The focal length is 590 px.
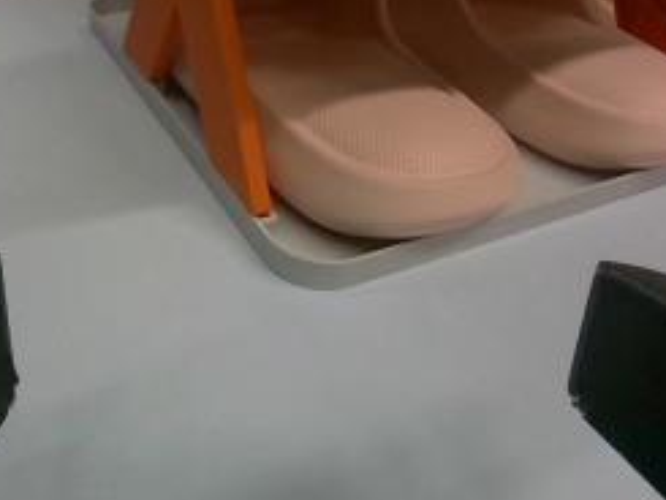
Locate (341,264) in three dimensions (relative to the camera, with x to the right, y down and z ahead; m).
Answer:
(0.002, 0.005, 0.192)

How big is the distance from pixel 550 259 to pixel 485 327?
4.9 centimetres

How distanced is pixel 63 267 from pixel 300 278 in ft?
0.256

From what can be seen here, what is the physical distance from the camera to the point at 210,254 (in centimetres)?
20.0

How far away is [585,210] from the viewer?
0.255m

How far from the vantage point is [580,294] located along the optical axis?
21.5 centimetres

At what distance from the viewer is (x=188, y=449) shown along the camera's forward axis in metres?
0.144

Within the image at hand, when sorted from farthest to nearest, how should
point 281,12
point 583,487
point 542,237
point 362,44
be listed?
point 281,12 → point 362,44 → point 542,237 → point 583,487

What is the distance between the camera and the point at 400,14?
0.289 metres

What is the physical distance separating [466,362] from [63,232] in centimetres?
13.9

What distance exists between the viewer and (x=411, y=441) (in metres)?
0.158

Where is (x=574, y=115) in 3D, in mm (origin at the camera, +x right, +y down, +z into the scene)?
(96, -54, 257)

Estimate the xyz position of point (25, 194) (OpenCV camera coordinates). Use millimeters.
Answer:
(-115, -21, 207)

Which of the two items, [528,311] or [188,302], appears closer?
[188,302]

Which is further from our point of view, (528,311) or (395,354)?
(528,311)

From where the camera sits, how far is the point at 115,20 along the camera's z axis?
33.0cm

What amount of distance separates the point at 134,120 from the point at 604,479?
0.719 ft

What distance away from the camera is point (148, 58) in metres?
0.250

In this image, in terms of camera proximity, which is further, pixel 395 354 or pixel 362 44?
pixel 362 44

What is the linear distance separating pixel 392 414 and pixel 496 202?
0.083m

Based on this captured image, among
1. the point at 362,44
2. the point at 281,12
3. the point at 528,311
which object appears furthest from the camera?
the point at 281,12

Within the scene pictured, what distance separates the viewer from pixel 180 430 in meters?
0.148

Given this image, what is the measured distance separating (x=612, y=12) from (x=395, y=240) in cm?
21.4
